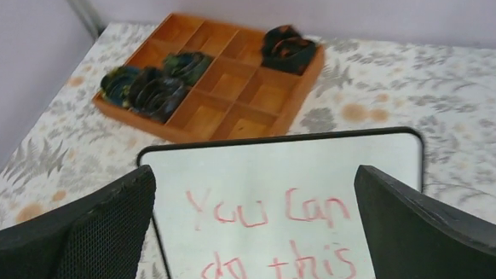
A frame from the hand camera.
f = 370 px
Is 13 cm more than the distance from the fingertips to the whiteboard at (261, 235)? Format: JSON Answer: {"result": false}
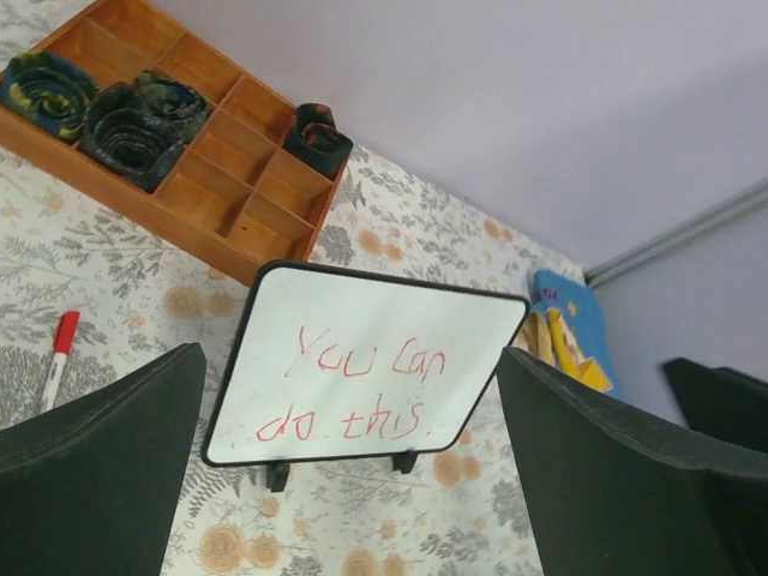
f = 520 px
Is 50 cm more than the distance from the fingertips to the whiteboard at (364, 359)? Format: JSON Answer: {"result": true}
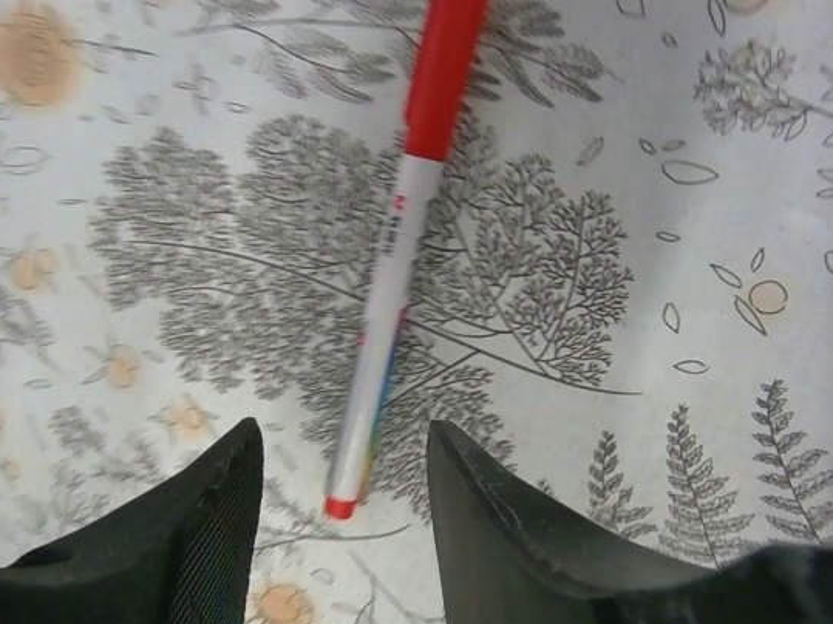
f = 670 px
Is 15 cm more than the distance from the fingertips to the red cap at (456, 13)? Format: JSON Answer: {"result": true}
